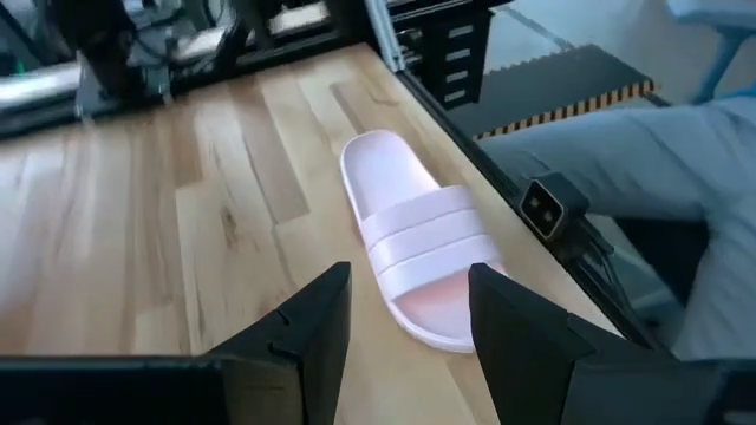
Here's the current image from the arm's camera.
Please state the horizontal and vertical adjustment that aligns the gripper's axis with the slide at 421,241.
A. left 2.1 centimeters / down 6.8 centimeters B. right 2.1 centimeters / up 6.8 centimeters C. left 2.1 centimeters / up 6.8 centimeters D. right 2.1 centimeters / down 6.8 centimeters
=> D. right 2.1 centimeters / down 6.8 centimeters
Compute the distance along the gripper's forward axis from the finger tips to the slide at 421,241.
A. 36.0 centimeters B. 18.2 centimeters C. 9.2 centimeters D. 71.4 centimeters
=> B. 18.2 centimeters
